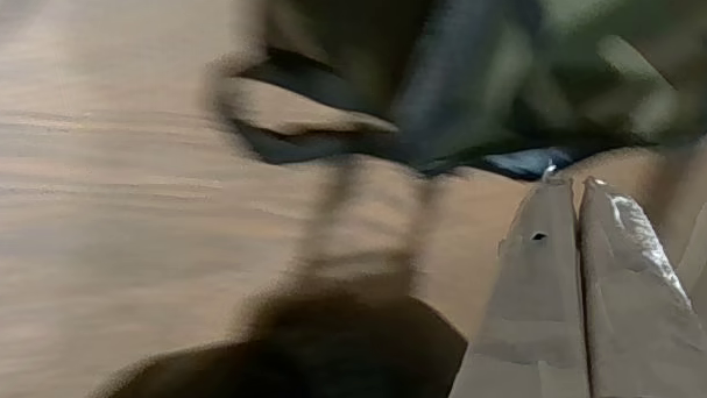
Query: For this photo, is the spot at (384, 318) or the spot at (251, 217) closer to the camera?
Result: spot at (251, 217)
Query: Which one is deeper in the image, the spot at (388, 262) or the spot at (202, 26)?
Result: spot at (388, 262)
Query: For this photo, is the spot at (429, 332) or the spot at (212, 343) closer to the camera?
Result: spot at (212, 343)
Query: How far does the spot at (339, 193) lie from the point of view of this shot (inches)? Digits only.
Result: 23.2
